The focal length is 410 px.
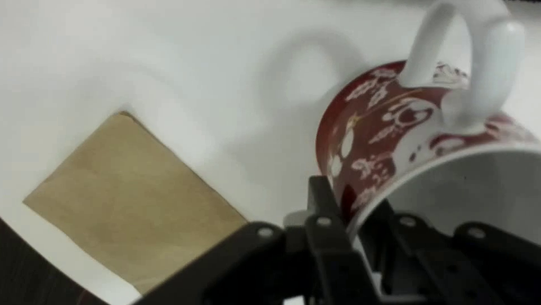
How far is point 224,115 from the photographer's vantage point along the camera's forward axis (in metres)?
0.224

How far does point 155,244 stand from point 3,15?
0.153 meters

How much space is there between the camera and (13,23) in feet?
0.667

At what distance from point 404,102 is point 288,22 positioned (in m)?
0.073

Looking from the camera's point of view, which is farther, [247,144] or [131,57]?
[247,144]

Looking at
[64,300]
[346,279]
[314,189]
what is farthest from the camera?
[64,300]

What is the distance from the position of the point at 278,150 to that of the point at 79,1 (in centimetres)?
12.4

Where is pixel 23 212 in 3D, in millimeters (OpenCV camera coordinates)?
(-155, 38, 258)

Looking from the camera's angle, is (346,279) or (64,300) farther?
(64,300)

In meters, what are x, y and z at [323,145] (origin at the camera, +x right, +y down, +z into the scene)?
(0.026, -0.003, 0.203)

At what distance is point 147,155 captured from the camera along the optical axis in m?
0.237

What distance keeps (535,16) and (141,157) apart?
211mm

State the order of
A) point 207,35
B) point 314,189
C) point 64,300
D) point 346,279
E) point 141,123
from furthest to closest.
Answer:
point 64,300, point 141,123, point 207,35, point 314,189, point 346,279

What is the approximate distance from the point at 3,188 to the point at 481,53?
0.263m

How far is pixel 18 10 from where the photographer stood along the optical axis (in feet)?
0.657

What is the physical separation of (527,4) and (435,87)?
7.1cm

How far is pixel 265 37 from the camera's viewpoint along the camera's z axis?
0.664ft

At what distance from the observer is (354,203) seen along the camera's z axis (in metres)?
0.141

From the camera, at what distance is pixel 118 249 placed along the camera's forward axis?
0.883 ft

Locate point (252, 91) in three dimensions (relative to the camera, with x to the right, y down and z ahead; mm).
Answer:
(-9, -32, 216)

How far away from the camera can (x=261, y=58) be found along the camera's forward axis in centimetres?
20.8

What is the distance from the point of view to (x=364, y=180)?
0.458 feet

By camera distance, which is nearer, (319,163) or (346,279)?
(346,279)
